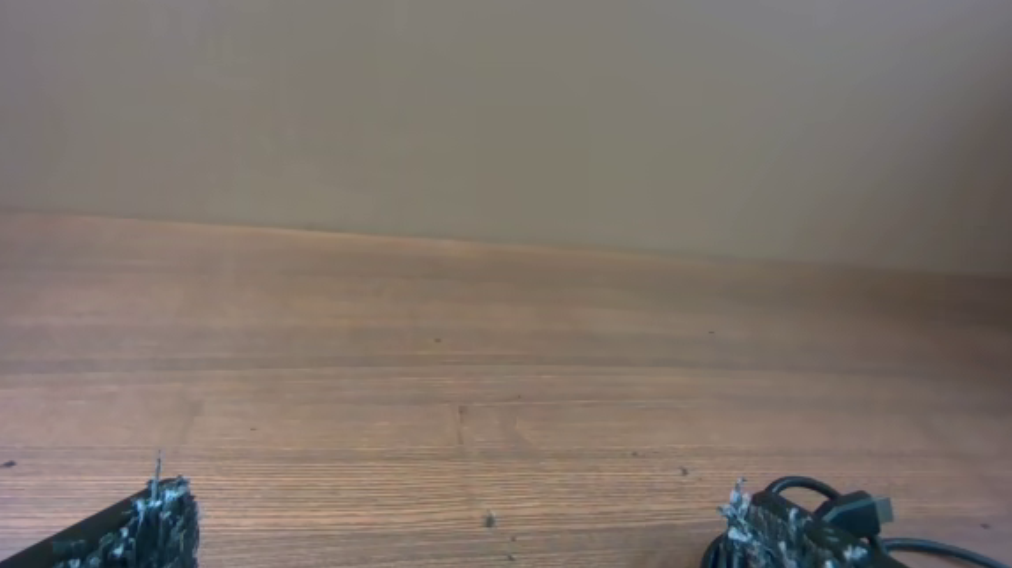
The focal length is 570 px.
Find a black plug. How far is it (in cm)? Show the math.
Position in the image: (857, 512)
Edges: (823, 503), (887, 522)
Size in pixels = sqrt((887 - 823)**2 + (522 - 503)**2) = 67 px
Actual size ~ 3.4 cm
Depth = focal length * actual size / size in pixels = 570 * 3.4 / 67 = 28.9 cm
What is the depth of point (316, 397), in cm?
38.0
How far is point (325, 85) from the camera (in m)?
0.538
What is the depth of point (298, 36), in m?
0.513
